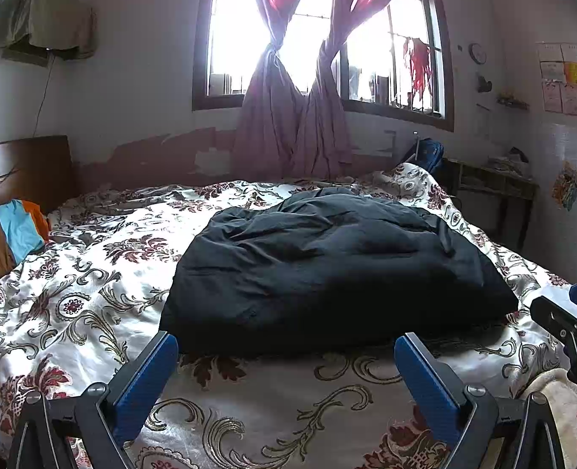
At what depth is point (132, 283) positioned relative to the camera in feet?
1.167

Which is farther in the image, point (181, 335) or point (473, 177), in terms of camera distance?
point (473, 177)

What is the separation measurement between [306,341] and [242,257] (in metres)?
0.153

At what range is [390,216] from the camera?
41.1 centimetres

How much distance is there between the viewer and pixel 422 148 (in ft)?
4.571

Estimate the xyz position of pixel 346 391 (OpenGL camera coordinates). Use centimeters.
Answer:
(6.0, -15.8, -22.7)

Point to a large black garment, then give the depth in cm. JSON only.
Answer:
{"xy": [333, 270], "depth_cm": 31.6}

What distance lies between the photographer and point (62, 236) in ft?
2.530

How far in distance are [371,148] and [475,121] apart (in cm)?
99.7

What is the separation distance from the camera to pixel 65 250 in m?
0.634

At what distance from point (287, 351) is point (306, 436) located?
0.104m

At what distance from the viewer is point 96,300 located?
0.985 feet

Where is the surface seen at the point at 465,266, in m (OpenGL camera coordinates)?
(0.270, -0.042, -0.332)

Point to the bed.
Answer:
(57, 303)

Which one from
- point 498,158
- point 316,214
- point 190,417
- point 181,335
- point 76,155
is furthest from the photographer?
point 498,158

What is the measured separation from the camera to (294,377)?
247 millimetres

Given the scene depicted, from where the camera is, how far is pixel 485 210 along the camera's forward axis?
1703mm

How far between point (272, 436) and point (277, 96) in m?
1.468

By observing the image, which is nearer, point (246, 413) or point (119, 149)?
point (246, 413)
